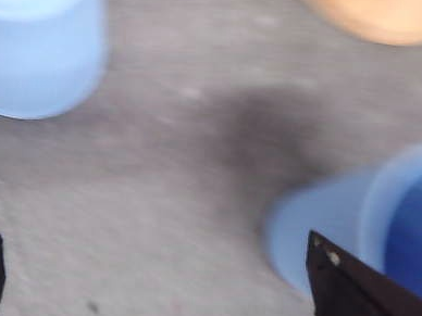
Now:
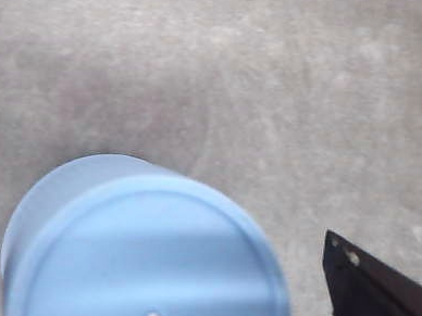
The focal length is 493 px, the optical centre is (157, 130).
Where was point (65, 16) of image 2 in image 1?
out of view
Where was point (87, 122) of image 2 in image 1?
out of view
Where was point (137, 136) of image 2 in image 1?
out of view
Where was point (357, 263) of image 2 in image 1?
on the gripper
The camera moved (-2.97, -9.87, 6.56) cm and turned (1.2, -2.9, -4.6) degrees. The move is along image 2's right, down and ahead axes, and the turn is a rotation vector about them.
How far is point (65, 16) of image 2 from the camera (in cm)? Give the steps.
Same point in image 1: out of view, so can't triangulate
Depth by eye ≈ 21.7 cm
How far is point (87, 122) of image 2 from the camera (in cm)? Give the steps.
Same point in image 1: out of view, so can't triangulate
Depth by eye ≈ 21.2 cm
